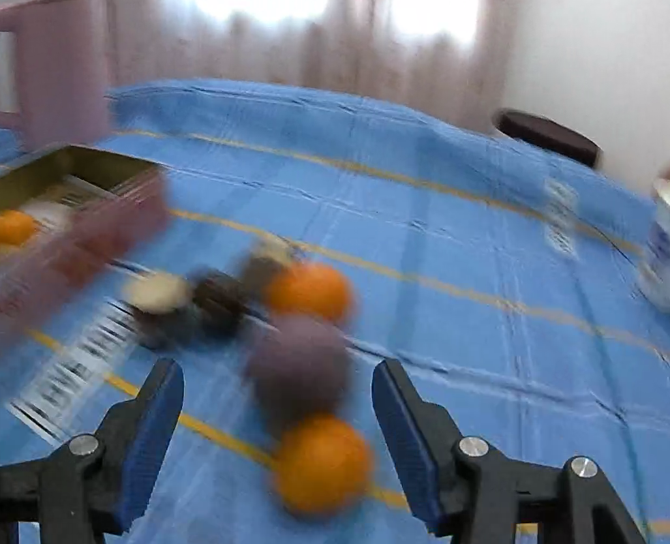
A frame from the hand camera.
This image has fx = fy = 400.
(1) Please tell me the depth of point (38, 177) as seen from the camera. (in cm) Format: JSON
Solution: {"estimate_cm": 29.0}
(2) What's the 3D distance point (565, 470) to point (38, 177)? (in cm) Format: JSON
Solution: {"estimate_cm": 41.5}
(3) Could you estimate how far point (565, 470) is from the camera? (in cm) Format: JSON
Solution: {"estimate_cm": 6.9}
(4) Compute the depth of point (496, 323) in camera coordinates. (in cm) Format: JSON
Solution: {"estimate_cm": 24.8}
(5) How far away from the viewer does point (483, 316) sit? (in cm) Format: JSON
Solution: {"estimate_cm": 25.2}
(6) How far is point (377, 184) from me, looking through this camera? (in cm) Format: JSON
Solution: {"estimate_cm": 39.1}
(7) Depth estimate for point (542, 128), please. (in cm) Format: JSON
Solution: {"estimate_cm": 179.8}
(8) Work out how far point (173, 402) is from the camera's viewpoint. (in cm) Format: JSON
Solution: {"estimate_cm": 10.1}
